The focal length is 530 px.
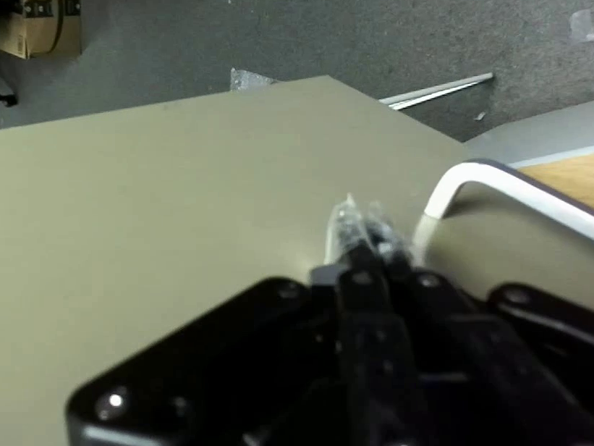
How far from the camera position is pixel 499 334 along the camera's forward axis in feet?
0.34

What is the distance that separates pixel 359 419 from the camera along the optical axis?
0.08m

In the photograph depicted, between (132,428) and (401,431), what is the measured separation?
0.133ft

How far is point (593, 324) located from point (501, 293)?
0.02 meters

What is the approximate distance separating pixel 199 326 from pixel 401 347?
0.04 m

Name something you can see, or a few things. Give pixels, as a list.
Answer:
- handle (579, 216)

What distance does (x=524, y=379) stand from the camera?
90 mm

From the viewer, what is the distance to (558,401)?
83 mm

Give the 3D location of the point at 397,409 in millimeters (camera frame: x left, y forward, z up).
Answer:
(-14, 79, -27)

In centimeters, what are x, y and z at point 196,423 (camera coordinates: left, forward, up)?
(1.7, 8.7, -3.3)

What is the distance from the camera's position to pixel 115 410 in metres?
0.08

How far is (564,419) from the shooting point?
0.258ft

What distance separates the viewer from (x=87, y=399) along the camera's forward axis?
0.09 meters

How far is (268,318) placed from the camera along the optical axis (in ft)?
0.36
